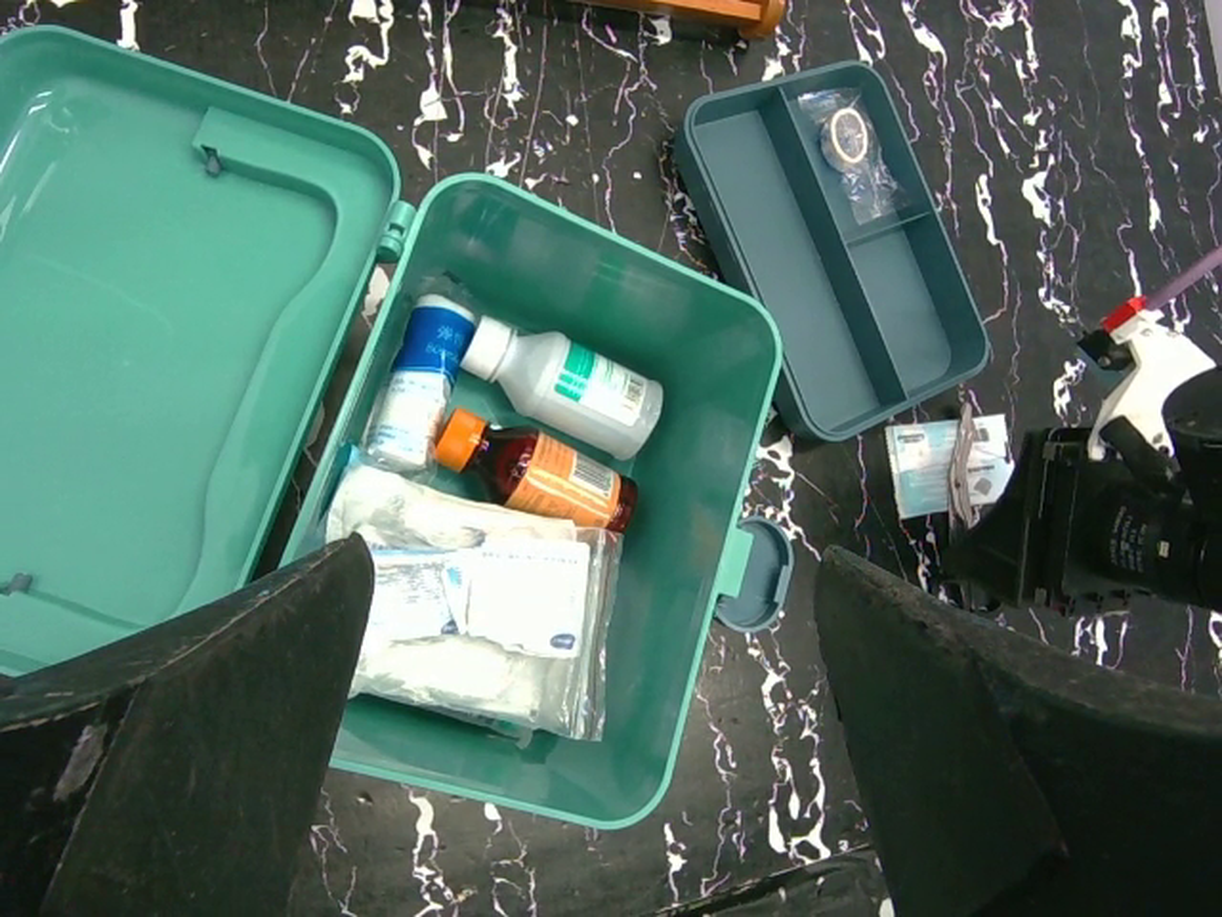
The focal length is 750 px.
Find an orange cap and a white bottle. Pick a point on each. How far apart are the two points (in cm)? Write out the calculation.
Orange cap: pixel (461, 438), depth ≈ 35.4 cm
White bottle: pixel (558, 383), depth ≈ 36.3 cm
Gap across the image ≈ 5.3 cm
Depth gap = 36.3 - 35.4 = 0.9 cm
Distance = sqrt(gap across the image^2 + depth gap^2) = sqrt(5.3^2 + 0.9^2) = 5.4 cm
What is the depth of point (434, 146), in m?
0.403
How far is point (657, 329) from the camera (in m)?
0.355
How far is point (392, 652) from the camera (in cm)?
30.3
